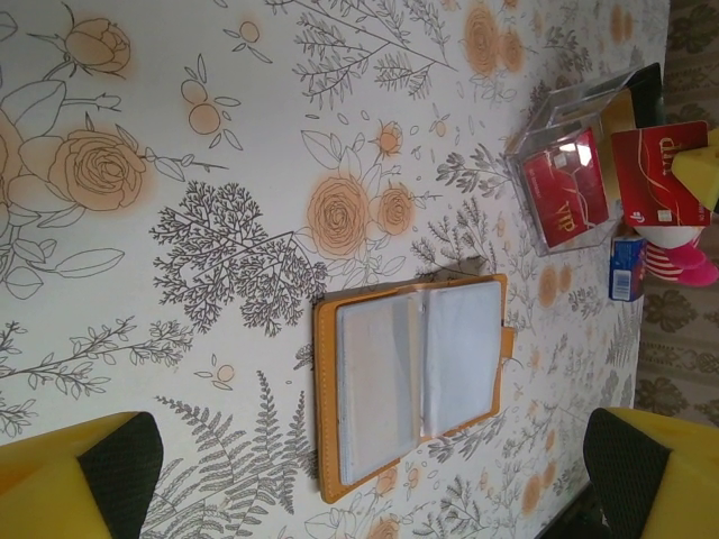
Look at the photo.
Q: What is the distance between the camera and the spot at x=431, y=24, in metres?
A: About 0.254 metres.
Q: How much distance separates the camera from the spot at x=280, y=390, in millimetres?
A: About 203 millimetres.
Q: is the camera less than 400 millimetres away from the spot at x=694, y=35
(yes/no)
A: No.
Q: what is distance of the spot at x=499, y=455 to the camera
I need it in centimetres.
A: About 36.4 centimetres.
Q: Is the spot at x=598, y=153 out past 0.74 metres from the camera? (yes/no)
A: No.
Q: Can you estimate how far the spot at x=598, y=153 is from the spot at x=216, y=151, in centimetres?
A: About 28.8 centimetres.
